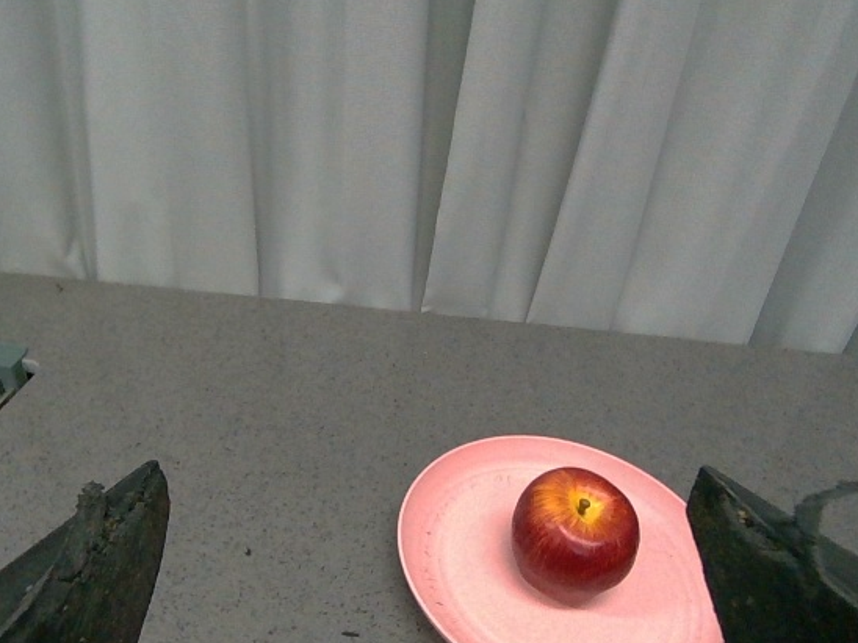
The range from the camera to the apple is 382 mm.
The span of the apple from edge to edge is 77 mm.
